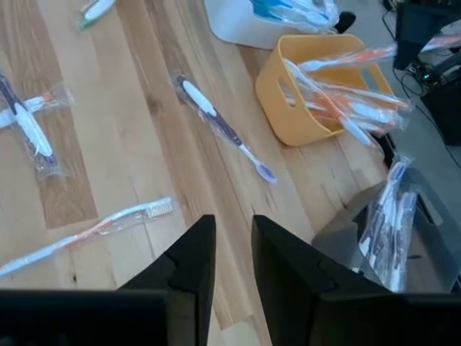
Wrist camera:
**Question:** Which way to the toothbrush at (x=203, y=105) from the tool tip, left or right?
**Answer:** Left, judging by the image.

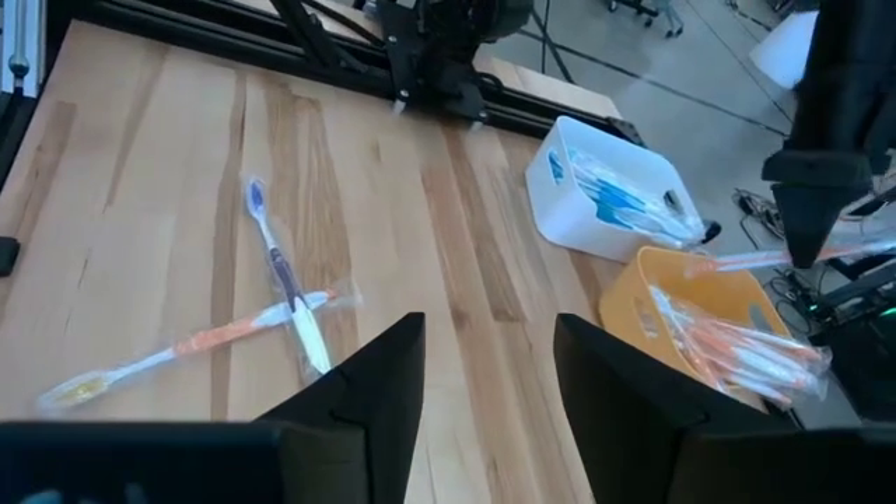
**Question:** Which way to the toothbrush at (x=305, y=328) from the tool tip, left or right?
**Answer:** Left, judging by the image.

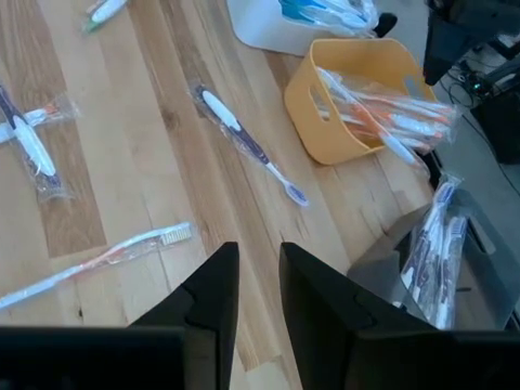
**Question:** Which way to the toothbrush at (x=222, y=113) from the tool tip, left or right?
**Answer:** Left, judging by the image.

